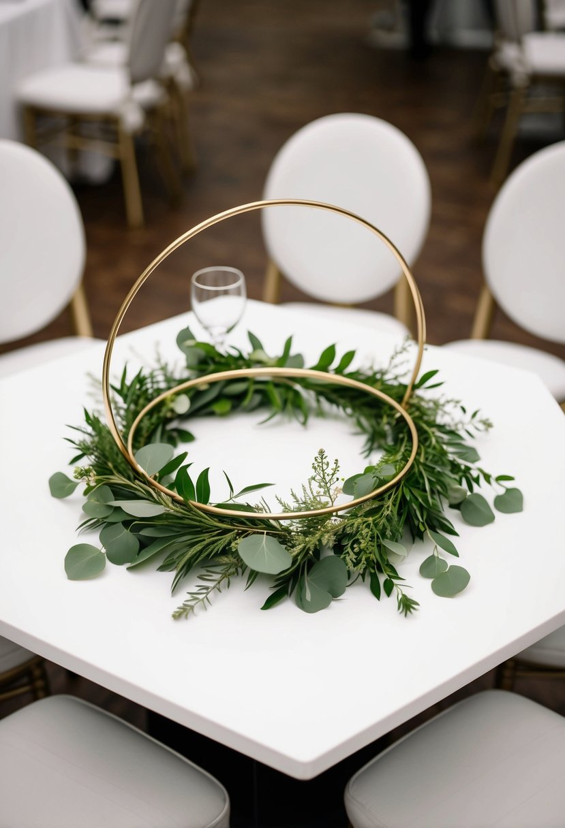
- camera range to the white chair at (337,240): 9 feet
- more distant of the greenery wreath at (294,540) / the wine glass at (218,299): the wine glass
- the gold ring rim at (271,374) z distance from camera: 6 feet
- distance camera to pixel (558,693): 7 feet
